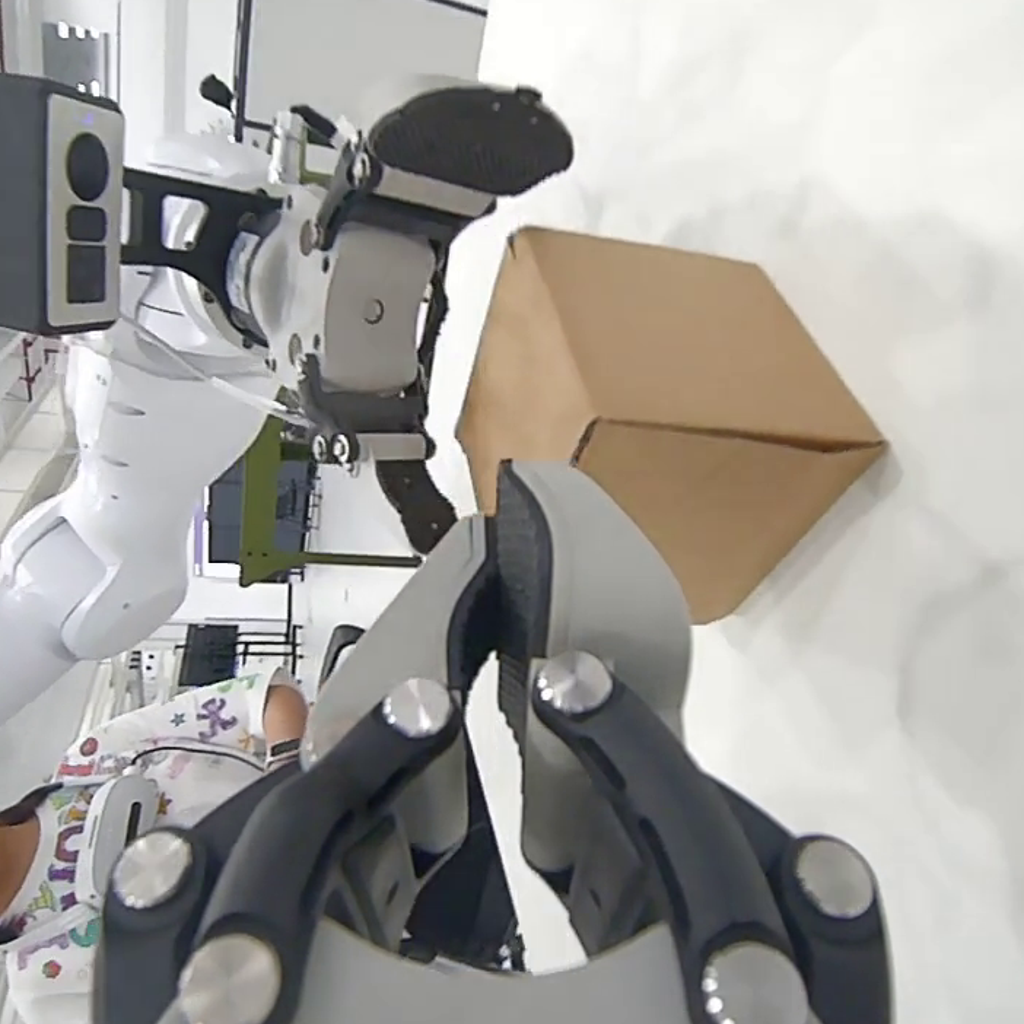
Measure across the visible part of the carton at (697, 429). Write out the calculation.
Physical size ≈ 11.2 cm
Opposite edges: (486, 320), (835, 501)
Apparent size = √((835 − 486)² + (501 − 320)²) = 393 px
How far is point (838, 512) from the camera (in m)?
0.190
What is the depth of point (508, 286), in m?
0.200
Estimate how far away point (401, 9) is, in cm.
125.2
